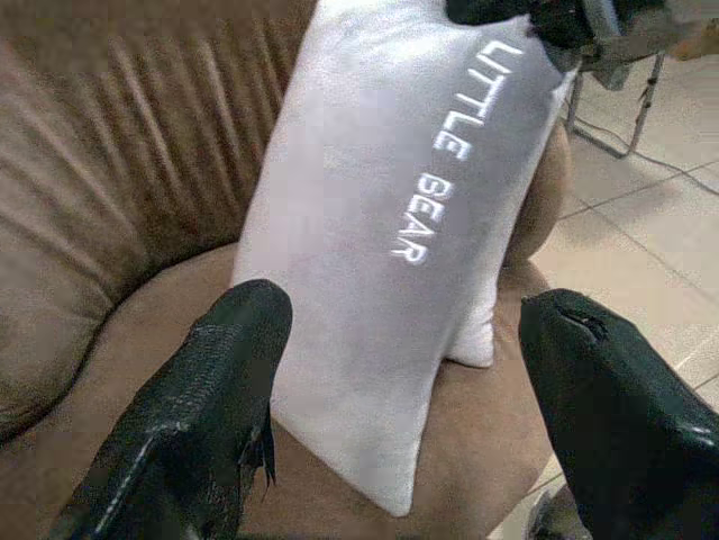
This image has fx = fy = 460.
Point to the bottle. I can't find the bottle in this picture.
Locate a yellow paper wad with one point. There isn't a yellow paper wad in this view.
